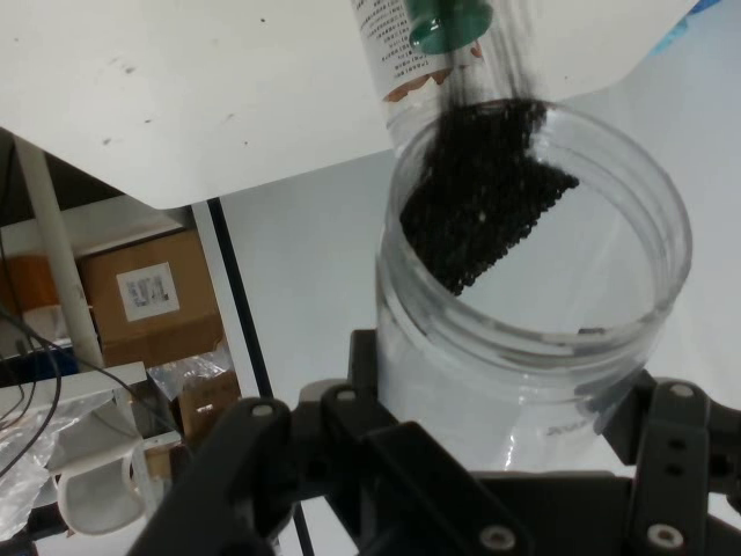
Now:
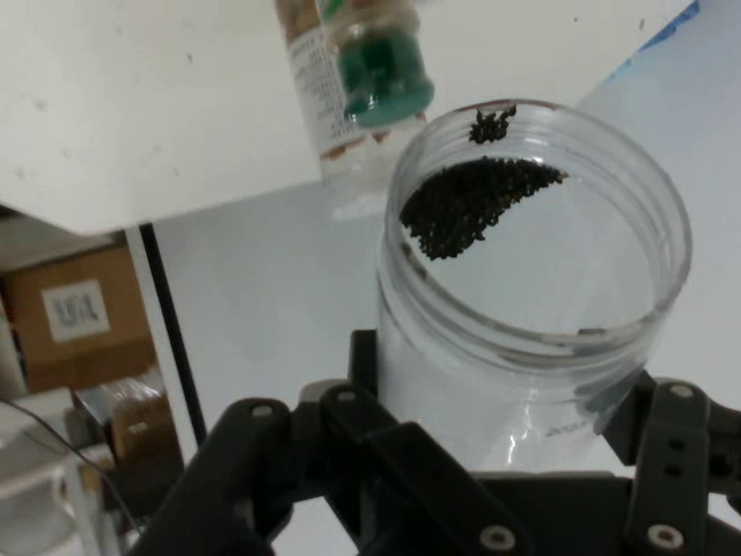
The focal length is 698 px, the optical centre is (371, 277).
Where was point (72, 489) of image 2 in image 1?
[139, 474]
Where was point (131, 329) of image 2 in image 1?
[200, 308]
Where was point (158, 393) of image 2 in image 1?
[225, 371]
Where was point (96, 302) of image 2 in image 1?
[167, 284]
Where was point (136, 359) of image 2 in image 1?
[205, 339]
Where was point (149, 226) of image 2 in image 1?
[218, 205]
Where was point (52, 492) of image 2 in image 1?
[122, 473]
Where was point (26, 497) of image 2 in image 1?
[98, 479]
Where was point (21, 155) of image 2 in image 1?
[108, 121]
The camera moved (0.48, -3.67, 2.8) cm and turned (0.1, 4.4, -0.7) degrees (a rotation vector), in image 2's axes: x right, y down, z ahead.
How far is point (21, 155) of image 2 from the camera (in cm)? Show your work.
Same point in image 1: (108, 121)
Lens distortion: small
Without the rotation = (108, 121) rotated by (-0.1, -4.4, 0.7) degrees = (47, 114)
Parallax in y = 114 - 155 = -41 px
Pixels from centre = 114 - 277 = -163 px
Depth = (focal length × move down - pixels from centre × move ahead) / parallax = (698 × (-3.67) - (-163) × 2.8) / (-41) = (-2561.66 - (-456.4)) / (-41) = -2105.26 / (-41) = 51.3 cm
